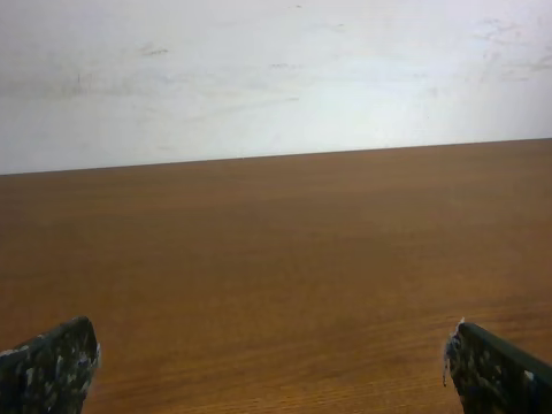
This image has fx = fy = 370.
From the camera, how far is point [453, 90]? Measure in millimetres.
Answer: Point [453, 90] sits 633 mm from the camera.
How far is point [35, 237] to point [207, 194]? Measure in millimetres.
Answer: The vector from point [35, 237] to point [207, 194] has a length of 208 mm.
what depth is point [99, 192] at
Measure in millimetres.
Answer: Measured from the camera, point [99, 192] is 522 mm away.
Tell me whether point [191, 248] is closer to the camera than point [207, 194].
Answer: yes
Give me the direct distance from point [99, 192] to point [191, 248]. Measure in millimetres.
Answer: As the crow flies, point [99, 192] to point [191, 248] is 202 mm.
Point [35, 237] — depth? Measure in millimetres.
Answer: Measured from the camera, point [35, 237] is 429 mm away.
